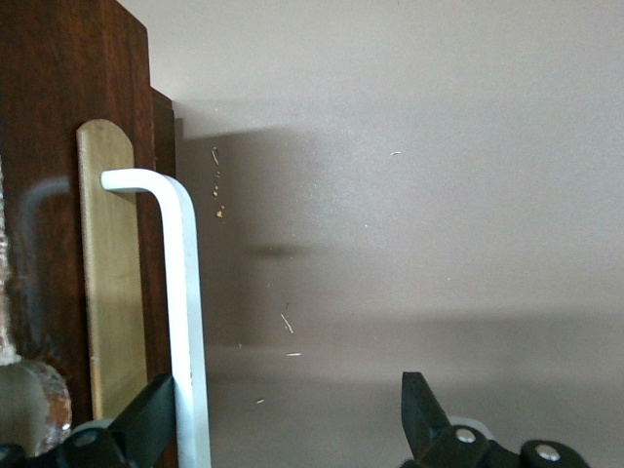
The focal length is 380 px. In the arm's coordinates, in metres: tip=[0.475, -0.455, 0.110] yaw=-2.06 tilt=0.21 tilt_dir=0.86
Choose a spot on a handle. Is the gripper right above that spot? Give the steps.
Handle: at (185, 322)
Spot straight below the gripper: (334, 314)
Offset right in the image: about -0.033 m
Offset up in the image: about 0.031 m, ignoring height (the point only appears below the landing spot because of the viewpoint)
Image right, in the arm's axes = (cos(yaw), sin(yaw)) = (cos(-2.06), sin(-2.06)) = (-0.470, -0.883)
Image up, in the arm's axes = (-sin(yaw), cos(yaw)) = (0.883, -0.470)
Move = offset right * image right + offset up * image up = -0.033 * (-0.470, -0.883) + 0.031 * (0.883, -0.470) = (0.043, 0.015) m
New position = tip + move = (0.475, -0.455) + (0.043, 0.015) = (0.518, -0.440) m
Length of the move = sqrt(0.043^2 + 0.015^2) = 0.046 m
Lined up (within 0.02 m)? 0.046 >= 0.02, so no
